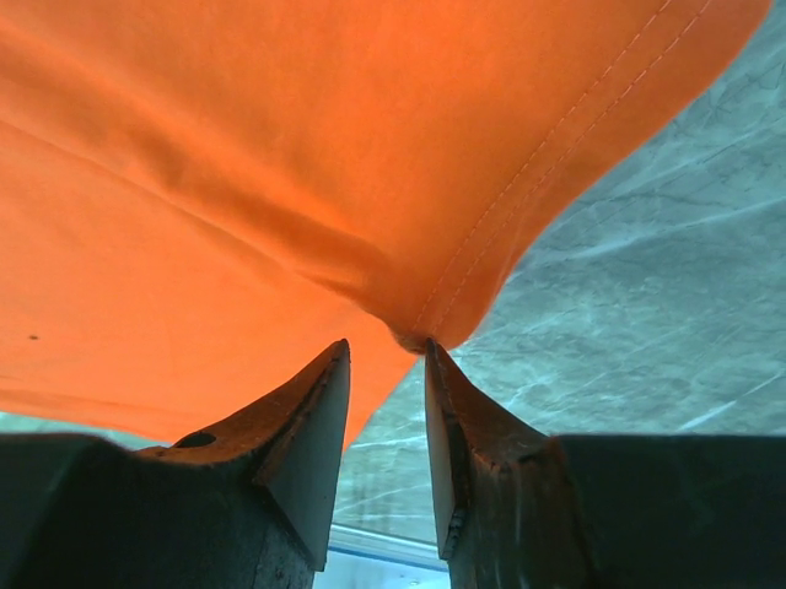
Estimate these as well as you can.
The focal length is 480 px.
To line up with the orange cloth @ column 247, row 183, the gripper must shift left.
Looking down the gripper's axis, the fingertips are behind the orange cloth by 30 millimeters.
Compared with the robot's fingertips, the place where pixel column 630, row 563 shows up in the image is lower.
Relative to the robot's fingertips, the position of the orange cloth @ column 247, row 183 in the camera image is higher.
